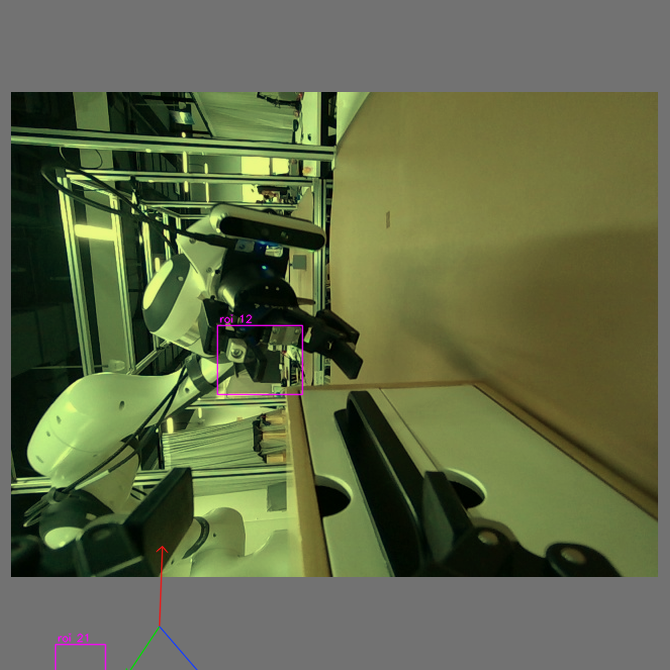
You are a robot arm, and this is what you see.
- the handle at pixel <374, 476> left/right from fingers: Right: 3.2 cm.
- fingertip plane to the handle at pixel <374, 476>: 5.5 cm.
